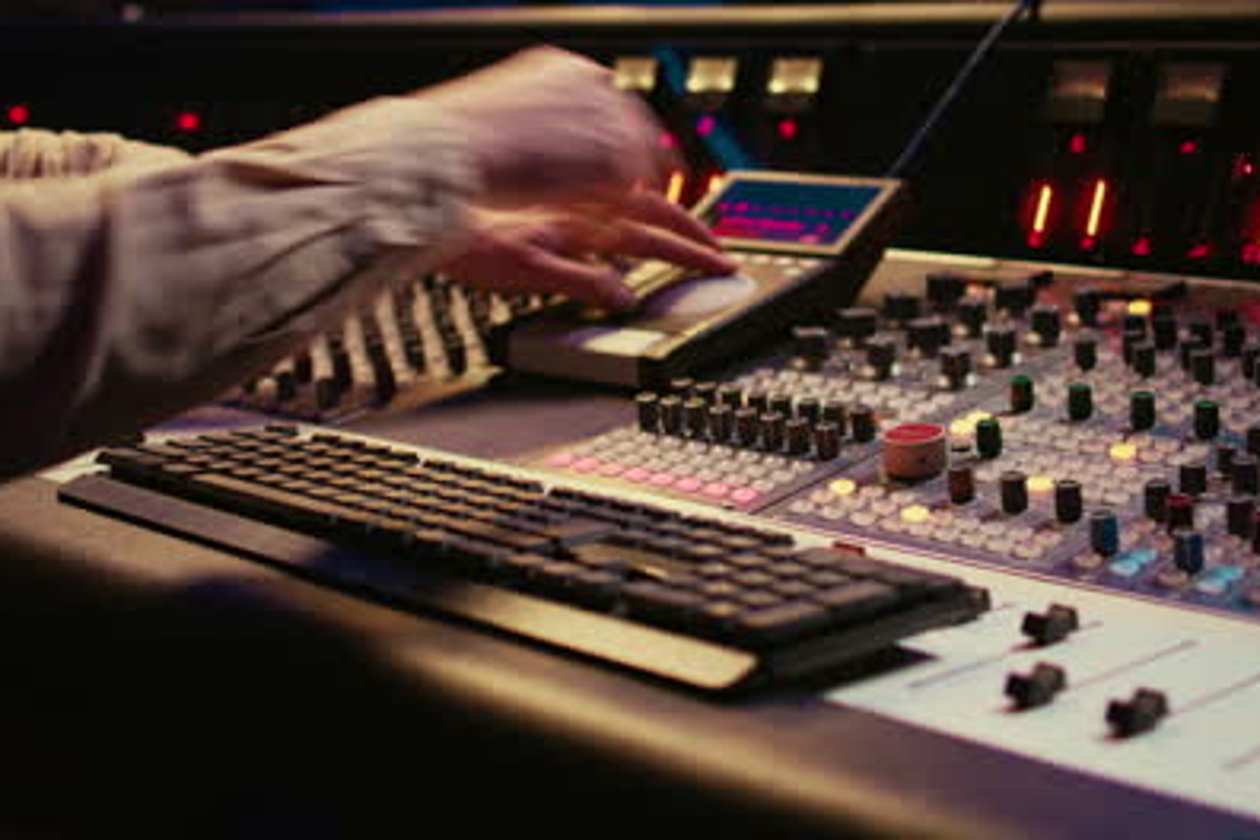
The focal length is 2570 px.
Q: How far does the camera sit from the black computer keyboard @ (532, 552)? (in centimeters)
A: Roughly 108 cm from the viewpoint.
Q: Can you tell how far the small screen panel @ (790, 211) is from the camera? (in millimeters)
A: About 1524 mm from the camera.
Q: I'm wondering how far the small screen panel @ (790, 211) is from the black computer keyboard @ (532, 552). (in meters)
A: Approximately 0.50 m.
